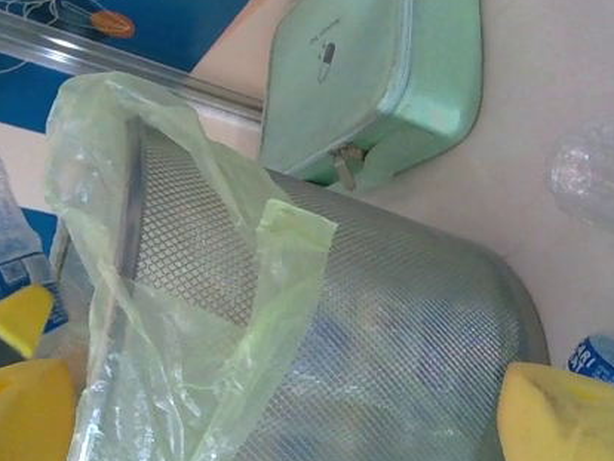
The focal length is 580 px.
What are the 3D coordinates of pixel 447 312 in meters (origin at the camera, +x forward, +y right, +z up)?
(0.334, 0.078, -0.045)

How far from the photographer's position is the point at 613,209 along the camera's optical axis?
303 millimetres

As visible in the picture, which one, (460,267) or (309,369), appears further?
(460,267)

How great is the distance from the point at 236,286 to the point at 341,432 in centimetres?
10.0

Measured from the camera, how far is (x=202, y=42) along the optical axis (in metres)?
0.779

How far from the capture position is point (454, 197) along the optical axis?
1.605ft

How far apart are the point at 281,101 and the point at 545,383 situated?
0.573 meters

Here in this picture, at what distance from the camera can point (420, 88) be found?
17.67 inches

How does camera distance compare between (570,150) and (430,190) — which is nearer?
(570,150)

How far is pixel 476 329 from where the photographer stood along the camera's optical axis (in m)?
0.344

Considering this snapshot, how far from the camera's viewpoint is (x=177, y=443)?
0.802ft

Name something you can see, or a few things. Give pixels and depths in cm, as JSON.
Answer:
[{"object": "bag liner", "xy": [172, 347], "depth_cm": 23.5}, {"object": "green lidded box", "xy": [384, 48], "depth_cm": 46.0}]

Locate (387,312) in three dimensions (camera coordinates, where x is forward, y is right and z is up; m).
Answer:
(0.308, 0.042, -0.042)

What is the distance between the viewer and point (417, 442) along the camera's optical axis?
12.89 inches

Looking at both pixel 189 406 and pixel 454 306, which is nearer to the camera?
pixel 189 406

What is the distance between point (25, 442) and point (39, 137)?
31.03 inches

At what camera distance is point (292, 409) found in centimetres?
28.0

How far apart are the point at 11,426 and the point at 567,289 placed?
36.8cm
